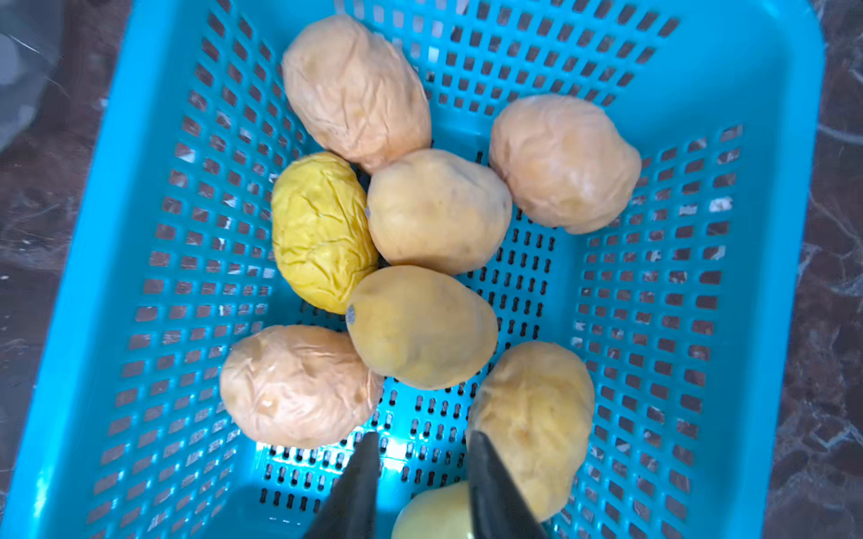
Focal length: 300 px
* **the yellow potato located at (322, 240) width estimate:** 5 centimetres
